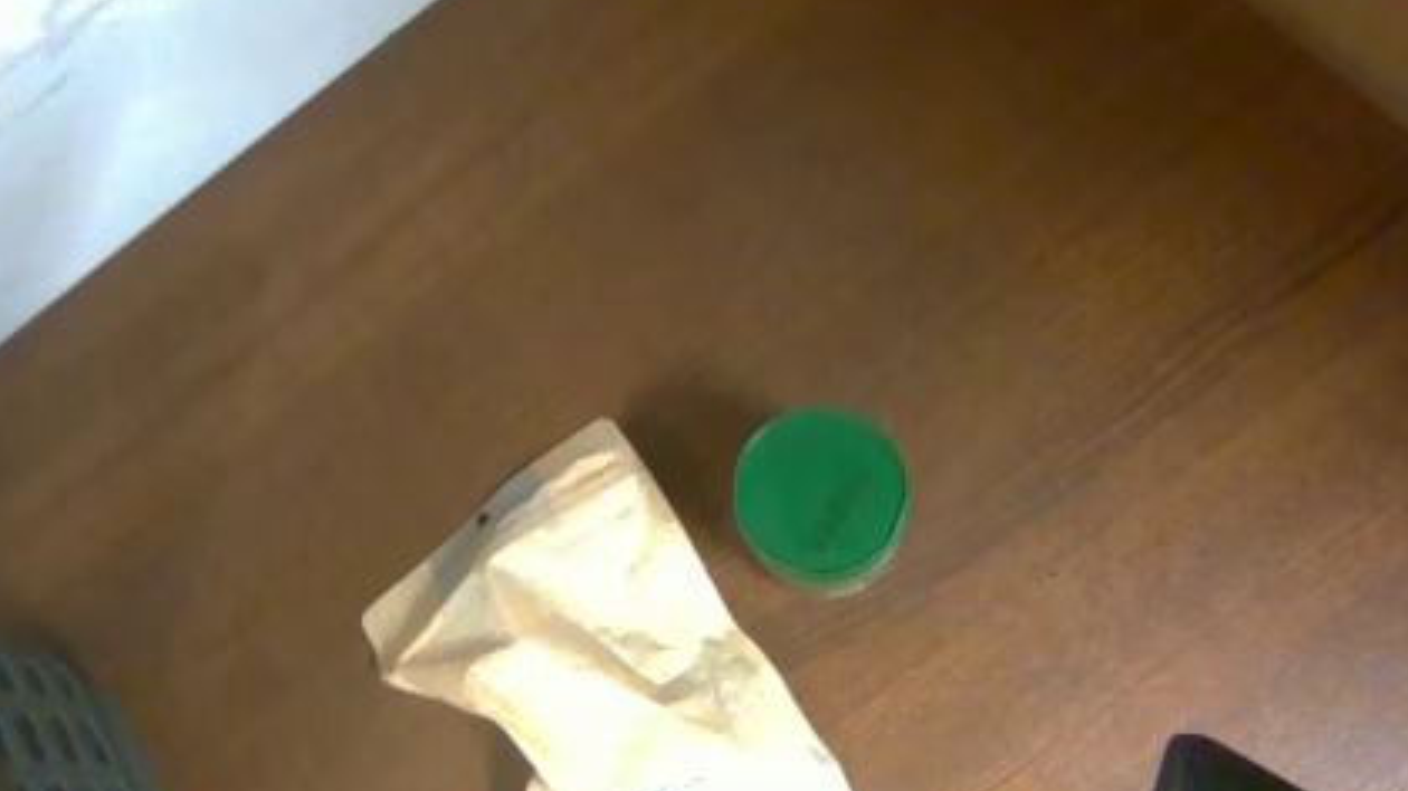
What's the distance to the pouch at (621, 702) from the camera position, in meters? 0.449 m.
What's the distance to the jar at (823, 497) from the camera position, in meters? 0.414 m.
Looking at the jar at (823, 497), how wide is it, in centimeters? 6.7 cm.
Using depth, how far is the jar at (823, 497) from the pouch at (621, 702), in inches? 4.8 in.
